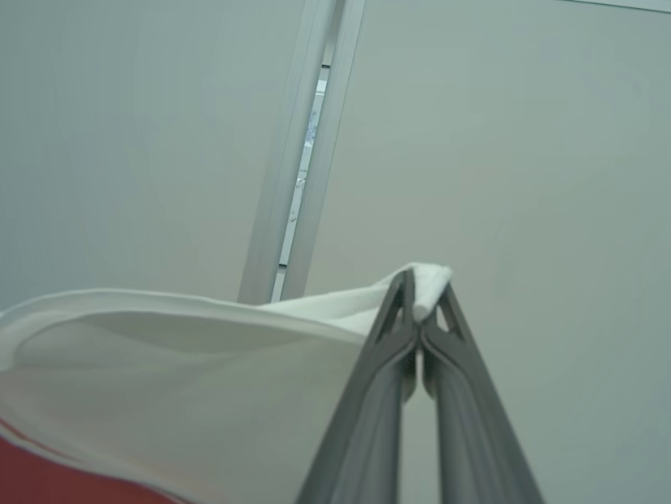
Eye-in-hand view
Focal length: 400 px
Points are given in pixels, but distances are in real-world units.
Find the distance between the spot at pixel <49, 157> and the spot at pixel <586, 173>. Just about 788 mm.
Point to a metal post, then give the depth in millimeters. <308, 120>, 585 mm
